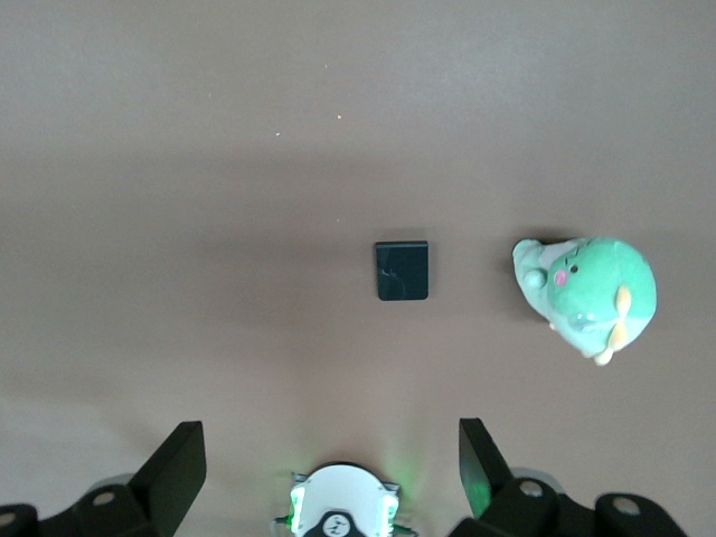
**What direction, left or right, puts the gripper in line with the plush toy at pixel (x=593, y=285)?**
right

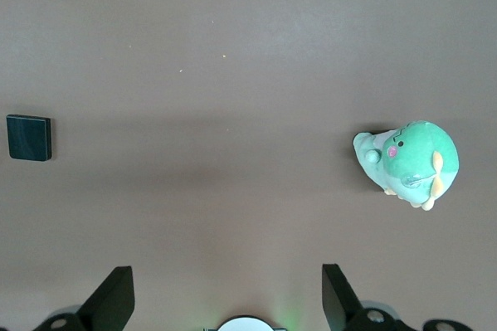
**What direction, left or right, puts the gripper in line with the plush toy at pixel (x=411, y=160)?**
right

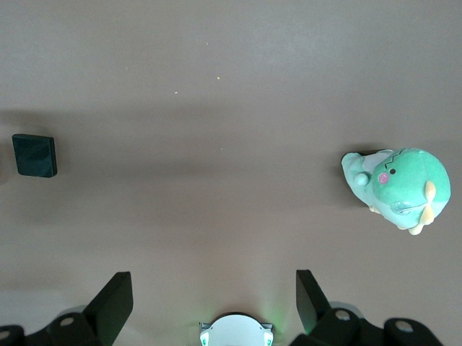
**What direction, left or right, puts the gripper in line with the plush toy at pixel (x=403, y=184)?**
right

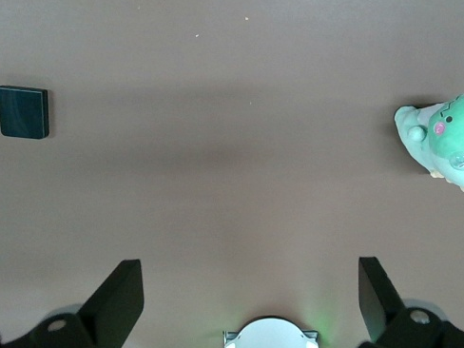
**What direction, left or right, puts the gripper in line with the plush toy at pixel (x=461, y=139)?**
right

